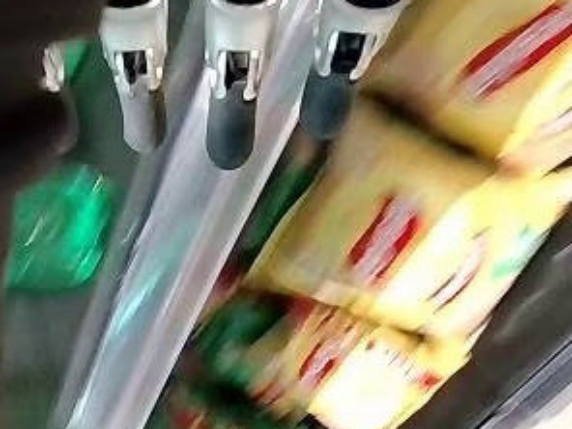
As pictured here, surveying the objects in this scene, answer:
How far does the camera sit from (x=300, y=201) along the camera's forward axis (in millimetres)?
370

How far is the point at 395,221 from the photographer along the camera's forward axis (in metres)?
0.382

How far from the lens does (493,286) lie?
0.436 meters

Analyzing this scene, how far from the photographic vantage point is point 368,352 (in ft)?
1.554

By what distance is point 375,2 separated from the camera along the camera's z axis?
5.40 inches

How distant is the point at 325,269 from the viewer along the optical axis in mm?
388

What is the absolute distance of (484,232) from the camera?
40.3 cm

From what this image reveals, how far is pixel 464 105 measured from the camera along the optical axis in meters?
0.362
